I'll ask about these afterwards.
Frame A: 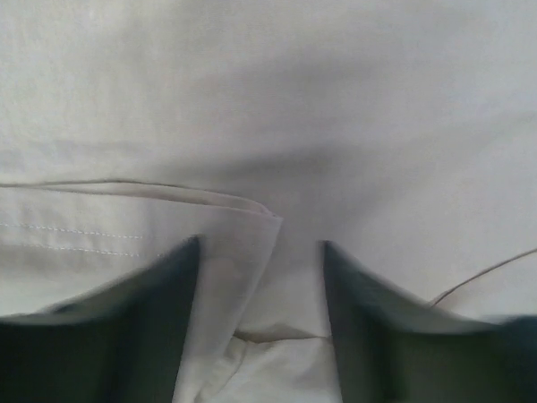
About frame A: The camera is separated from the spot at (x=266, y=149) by seven inches.
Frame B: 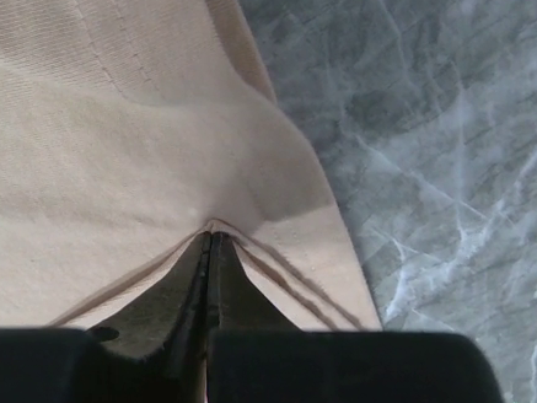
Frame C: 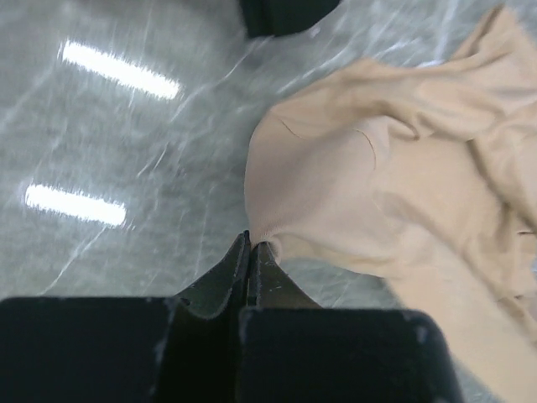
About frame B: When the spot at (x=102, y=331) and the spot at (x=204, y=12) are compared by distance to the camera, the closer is the spot at (x=102, y=331).
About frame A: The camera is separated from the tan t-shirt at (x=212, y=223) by seven inches.
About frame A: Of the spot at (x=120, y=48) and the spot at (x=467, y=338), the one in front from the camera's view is the spot at (x=467, y=338).
